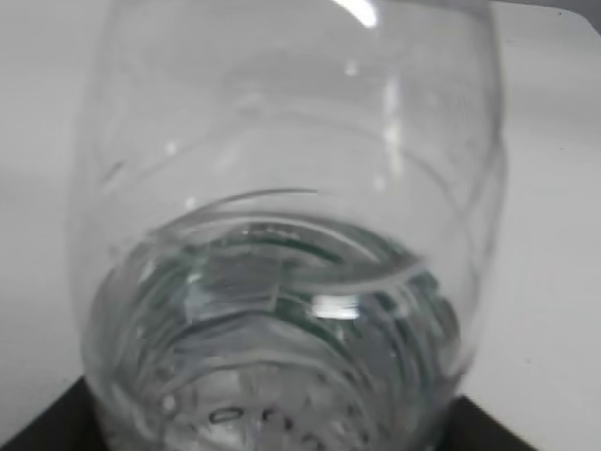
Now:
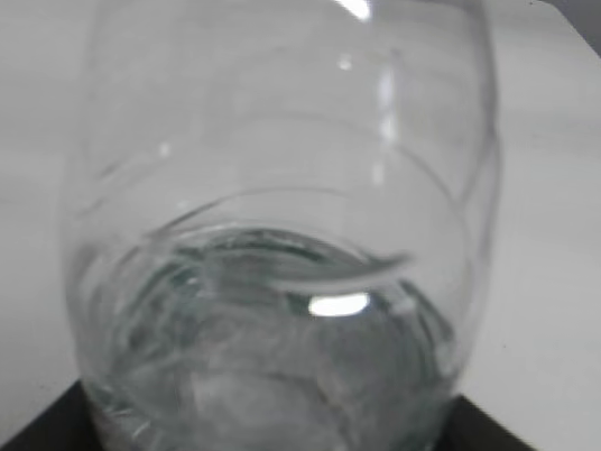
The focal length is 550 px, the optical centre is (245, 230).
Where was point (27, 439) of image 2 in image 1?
on the gripper
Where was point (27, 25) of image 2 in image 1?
[54, 24]
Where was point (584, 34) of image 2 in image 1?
out of view
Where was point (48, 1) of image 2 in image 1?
[76, 1]
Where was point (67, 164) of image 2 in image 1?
[90, 163]
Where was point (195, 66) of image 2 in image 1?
[218, 69]
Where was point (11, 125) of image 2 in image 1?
[37, 122]
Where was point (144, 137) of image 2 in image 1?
[165, 138]
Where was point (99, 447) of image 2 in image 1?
on the gripper
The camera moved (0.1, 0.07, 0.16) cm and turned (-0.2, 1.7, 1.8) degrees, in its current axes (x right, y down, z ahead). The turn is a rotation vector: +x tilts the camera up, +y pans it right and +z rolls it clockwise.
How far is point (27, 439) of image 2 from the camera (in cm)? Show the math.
Same point in image 1: it moves with the camera, so can't triangulate
Estimated depth ≈ 8.5 cm
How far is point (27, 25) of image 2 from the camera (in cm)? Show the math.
Same point in image 1: (54, 24)
Lens distortion: small
Without the rotation = (54, 24) rotated by (0.2, -1.7, -1.8) degrees = (29, 26)
Disparity in x = 29 - 27 = 2 px, too small to triangulate
Estimated depth ≈ 44.9 cm
